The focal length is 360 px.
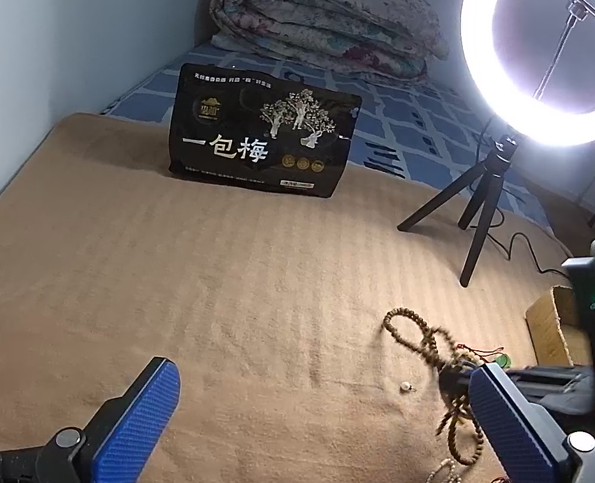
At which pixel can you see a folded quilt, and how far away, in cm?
(326, 22), 93.9 cm

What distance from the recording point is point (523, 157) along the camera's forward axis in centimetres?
165.8

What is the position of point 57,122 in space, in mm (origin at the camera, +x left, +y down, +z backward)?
(402, -203, -481)

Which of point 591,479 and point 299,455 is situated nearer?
point 591,479

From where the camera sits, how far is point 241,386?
287 mm

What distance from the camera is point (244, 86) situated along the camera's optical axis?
0.413m

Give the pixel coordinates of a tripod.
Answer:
(492, 176)

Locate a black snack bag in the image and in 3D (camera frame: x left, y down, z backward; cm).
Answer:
[261,139], at (4.7, -13.2, -45.2)

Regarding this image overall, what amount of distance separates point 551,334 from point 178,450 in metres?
0.419

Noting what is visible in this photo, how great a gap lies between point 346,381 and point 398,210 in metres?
0.305

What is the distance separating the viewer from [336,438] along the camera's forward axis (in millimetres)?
268

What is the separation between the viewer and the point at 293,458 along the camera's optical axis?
249 millimetres

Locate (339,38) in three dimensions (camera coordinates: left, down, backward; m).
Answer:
(-0.117, -0.625, -0.976)

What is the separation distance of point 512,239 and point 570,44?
37.2 cm

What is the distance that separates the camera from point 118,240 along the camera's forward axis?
14.54 inches

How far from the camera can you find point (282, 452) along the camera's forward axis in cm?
25.2

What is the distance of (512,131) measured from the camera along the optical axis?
37.1cm

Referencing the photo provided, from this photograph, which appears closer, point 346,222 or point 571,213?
point 346,222

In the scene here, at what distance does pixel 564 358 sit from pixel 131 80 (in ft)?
3.044

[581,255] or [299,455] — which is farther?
[581,255]
